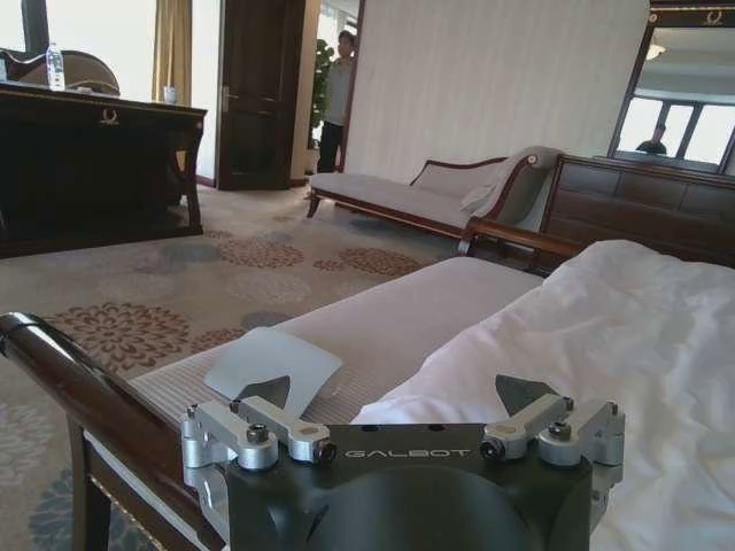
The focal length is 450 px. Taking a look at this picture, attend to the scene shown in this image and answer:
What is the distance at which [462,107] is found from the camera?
3.715 metres

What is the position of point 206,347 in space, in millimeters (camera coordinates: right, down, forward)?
(-614, 247, 1698)

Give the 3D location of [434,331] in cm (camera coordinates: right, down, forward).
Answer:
(15.5, 11.9, 108.5)

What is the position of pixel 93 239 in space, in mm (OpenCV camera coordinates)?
(-1525, -234, 2485)

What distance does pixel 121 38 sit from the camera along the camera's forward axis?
410.1 cm

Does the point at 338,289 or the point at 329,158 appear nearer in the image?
the point at 338,289

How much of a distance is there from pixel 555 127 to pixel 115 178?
3.015m

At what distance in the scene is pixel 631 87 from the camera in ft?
9.894

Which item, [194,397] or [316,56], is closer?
[194,397]

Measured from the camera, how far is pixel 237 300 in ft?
7.028

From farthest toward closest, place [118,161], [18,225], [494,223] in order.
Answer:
[118,161]
[18,225]
[494,223]

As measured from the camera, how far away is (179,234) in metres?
2.874

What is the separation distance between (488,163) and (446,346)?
128.09 inches

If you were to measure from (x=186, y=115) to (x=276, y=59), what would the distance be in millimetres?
2117

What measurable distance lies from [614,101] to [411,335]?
9.701 feet

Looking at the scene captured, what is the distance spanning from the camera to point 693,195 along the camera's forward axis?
8.547 ft

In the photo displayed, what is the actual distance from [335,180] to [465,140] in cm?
112.4

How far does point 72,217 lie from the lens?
2554 millimetres

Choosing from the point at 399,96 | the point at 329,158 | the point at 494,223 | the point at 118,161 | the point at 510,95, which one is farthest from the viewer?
the point at 329,158

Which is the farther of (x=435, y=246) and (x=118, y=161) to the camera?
(x=435, y=246)

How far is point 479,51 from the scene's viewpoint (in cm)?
355.6

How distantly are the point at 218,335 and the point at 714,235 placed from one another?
2739 millimetres

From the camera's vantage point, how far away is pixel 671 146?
2985mm
